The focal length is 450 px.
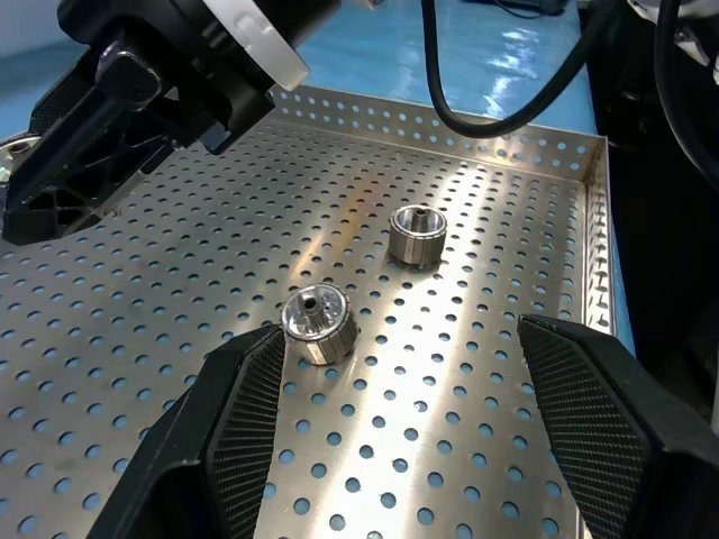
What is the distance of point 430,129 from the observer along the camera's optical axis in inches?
15.47

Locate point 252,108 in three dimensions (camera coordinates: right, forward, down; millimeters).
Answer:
(-37, 149, -56)

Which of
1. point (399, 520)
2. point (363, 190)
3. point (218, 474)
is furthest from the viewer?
point (363, 190)

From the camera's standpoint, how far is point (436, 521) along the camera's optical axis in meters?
0.176

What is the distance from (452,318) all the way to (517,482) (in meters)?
0.096

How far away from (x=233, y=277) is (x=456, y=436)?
0.535ft

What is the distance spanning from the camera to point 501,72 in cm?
56.1

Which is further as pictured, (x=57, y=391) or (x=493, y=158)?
(x=493, y=158)

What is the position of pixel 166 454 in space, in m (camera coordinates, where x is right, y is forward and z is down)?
(-0.028, 0.063, 0.026)

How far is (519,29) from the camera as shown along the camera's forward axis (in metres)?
0.702

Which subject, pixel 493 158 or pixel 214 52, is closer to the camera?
pixel 214 52

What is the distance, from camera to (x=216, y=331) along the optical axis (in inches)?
9.78

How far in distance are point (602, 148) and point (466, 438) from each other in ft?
0.839

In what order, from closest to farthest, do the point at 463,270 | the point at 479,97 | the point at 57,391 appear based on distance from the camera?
the point at 57,391 < the point at 463,270 < the point at 479,97

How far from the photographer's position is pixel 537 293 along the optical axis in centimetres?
27.0

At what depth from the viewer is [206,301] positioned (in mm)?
265

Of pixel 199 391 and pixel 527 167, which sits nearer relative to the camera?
pixel 199 391

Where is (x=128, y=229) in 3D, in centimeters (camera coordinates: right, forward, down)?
(-16.4, 31.2, -3.1)

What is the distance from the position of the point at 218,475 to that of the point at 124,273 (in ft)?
0.825

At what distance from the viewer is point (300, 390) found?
0.221m

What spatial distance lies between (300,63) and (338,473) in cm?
16.1

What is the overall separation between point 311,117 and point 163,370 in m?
0.291

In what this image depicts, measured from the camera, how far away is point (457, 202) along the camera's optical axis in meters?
0.344
